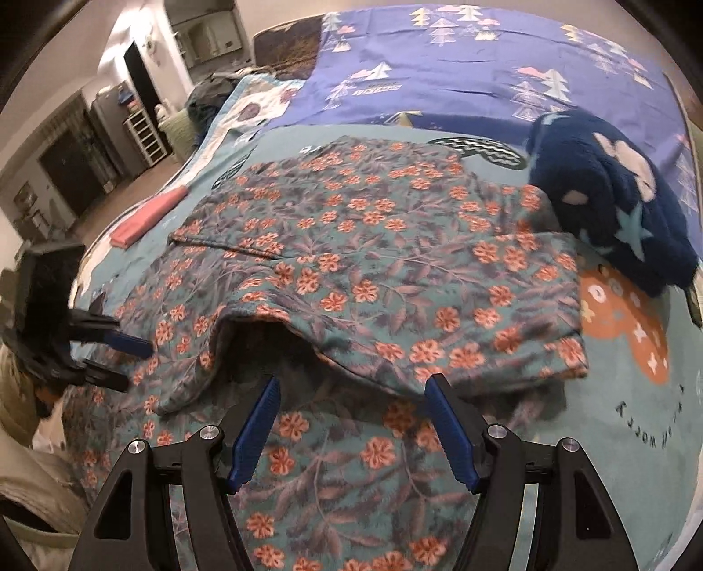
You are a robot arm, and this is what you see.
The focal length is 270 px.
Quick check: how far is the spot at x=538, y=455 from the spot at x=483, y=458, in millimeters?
21mm
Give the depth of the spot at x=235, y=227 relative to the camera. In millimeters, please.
275mm
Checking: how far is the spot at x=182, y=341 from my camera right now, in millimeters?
192mm
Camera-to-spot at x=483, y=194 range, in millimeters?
233mm
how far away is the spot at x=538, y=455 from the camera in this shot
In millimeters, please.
61mm
